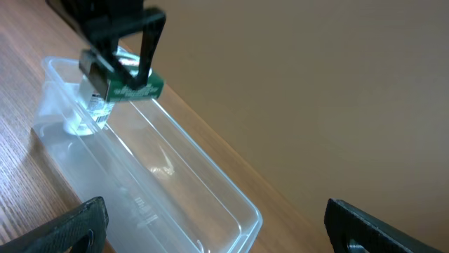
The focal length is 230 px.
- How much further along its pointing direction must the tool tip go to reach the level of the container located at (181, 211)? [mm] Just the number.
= 191
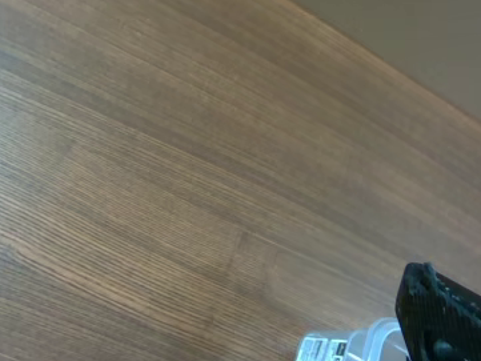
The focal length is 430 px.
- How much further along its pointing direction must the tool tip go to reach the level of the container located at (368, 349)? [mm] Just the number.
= 117
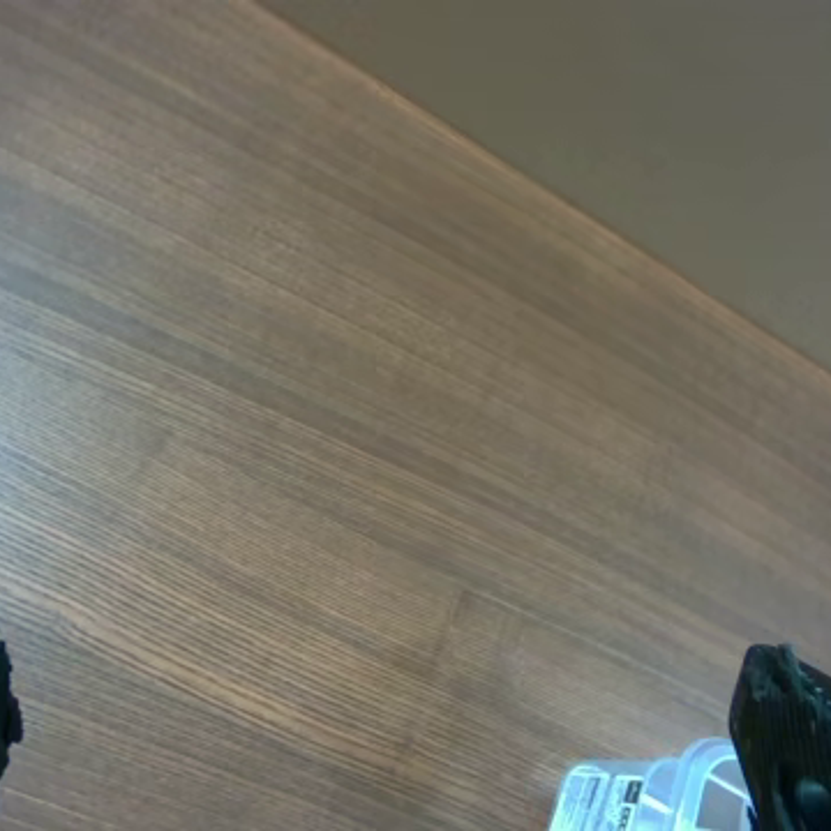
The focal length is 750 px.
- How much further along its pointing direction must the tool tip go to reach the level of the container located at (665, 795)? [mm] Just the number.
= 122
